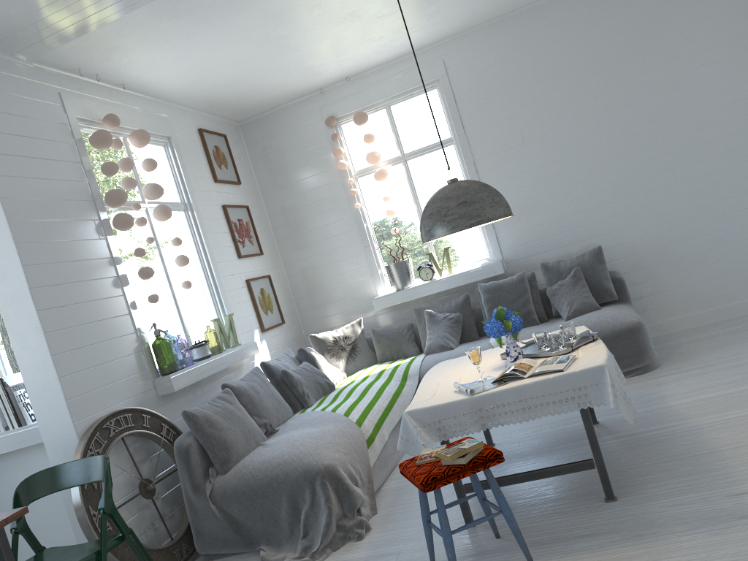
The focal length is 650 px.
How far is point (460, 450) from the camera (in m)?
3.03
